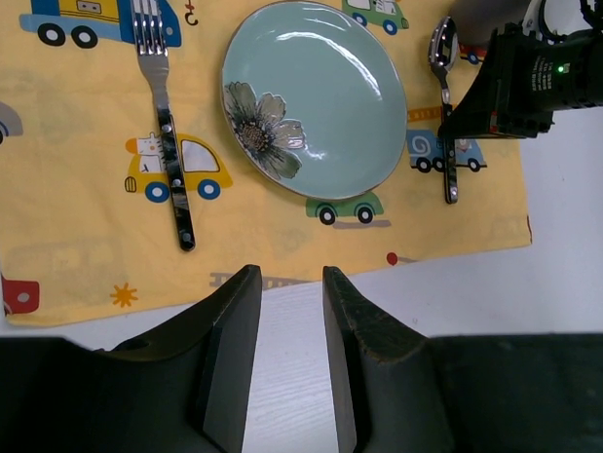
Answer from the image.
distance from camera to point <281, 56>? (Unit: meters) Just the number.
0.372
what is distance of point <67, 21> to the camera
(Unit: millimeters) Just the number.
306
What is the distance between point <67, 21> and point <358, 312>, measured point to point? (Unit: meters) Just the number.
0.346
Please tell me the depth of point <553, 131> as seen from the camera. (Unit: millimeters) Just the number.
535
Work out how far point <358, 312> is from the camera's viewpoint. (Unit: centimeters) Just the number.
9.4
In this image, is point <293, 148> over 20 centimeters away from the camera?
yes
